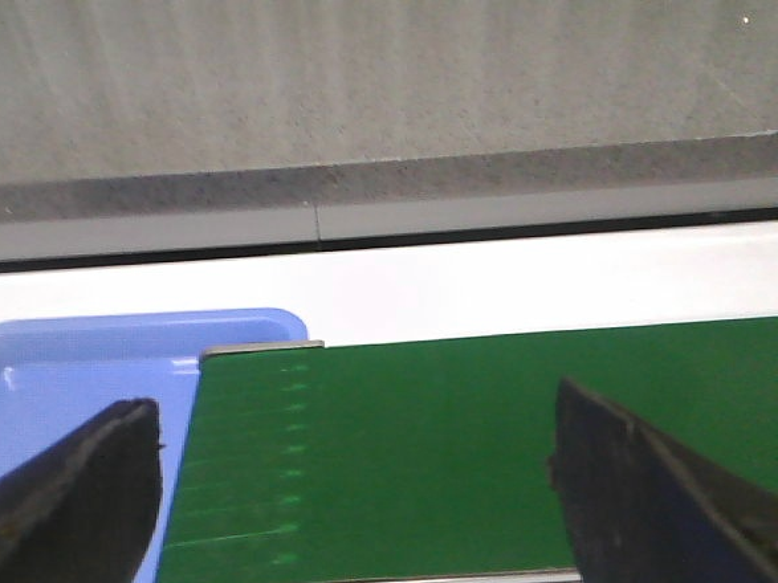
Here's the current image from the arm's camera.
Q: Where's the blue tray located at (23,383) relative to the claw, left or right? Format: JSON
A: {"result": "left"}
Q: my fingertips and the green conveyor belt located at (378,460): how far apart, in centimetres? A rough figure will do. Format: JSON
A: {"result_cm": 23}
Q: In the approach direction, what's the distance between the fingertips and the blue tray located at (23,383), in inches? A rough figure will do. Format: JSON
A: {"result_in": 13}
